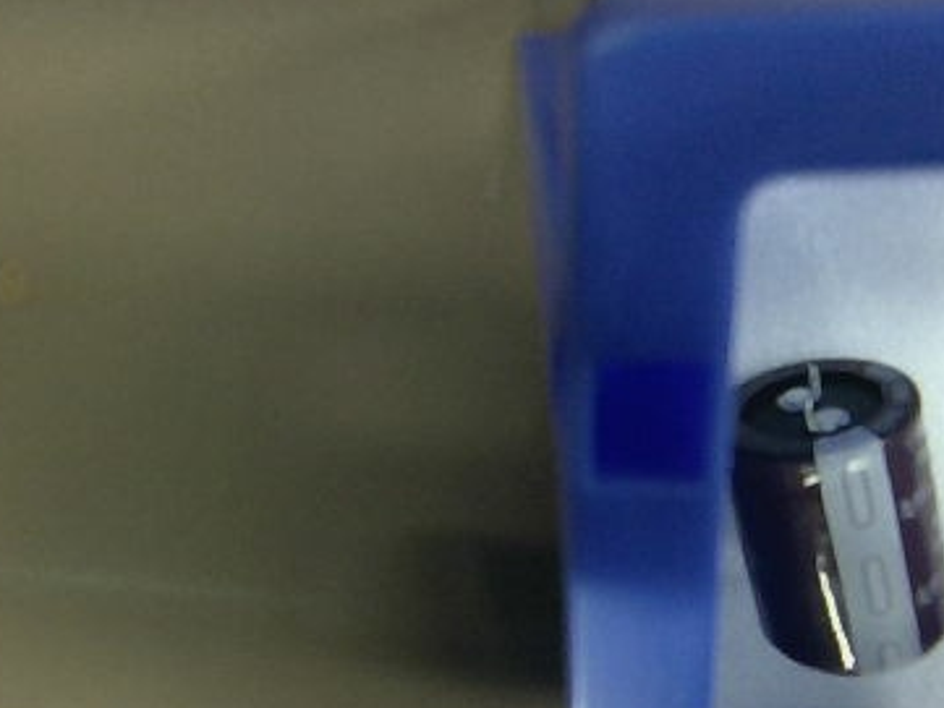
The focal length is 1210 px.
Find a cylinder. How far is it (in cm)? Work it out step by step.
Location: (832, 487)
Edge pixels: (812, 361), (863, 673)
Span in the image = sqrt((863 - 812)^2 + (673 - 361)^2) = 316 px
Real span ≈ 4.9 cm
Distance = focal length * real span / span in the image = 1210 * 4.9 / 316 = 18.8 cm
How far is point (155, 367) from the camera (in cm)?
24.8
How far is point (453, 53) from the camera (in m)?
0.215
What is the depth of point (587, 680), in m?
0.101
